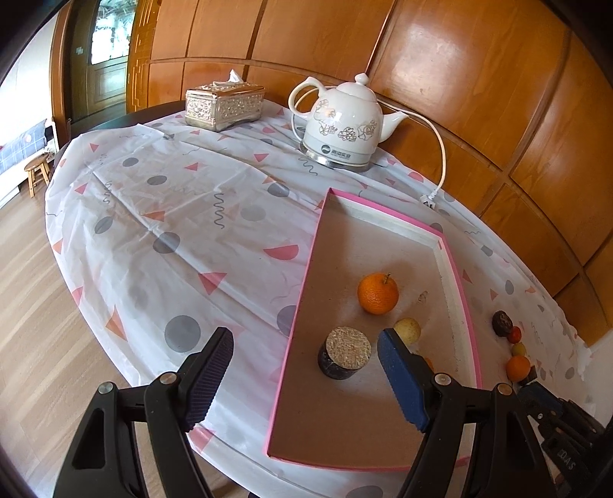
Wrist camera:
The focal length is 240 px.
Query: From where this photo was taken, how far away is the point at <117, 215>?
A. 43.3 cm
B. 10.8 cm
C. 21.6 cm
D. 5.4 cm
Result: C
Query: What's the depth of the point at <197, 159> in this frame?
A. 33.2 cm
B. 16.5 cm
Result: A
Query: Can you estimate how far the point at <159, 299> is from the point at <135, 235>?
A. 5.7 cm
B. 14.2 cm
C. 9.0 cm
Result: C
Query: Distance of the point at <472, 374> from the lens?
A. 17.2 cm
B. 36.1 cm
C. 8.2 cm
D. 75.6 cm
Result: A
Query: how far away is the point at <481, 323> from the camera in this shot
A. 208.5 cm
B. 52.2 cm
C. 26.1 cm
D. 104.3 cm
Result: C
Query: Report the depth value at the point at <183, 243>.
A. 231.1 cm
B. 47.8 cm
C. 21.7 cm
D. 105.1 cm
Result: C
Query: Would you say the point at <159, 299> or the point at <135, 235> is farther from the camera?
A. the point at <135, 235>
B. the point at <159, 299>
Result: A
